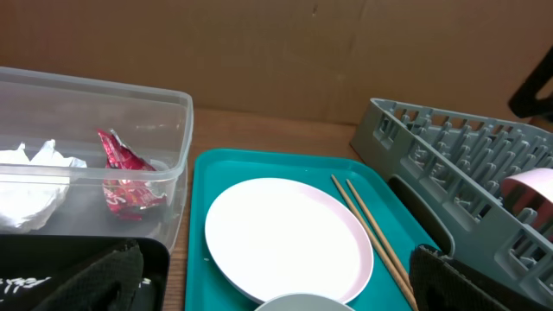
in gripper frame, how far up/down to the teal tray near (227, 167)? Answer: 5.1 inches down
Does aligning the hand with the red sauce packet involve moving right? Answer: nope
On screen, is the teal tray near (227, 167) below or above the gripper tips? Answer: above
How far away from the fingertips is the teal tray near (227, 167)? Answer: approx. 13.3 inches
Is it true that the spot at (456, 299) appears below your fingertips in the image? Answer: yep
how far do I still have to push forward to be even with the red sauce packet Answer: approx. 4.6 inches
